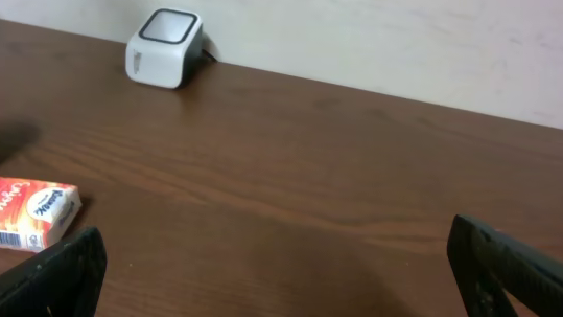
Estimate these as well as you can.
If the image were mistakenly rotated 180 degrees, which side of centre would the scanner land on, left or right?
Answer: right
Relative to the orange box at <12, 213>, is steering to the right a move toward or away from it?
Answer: away from
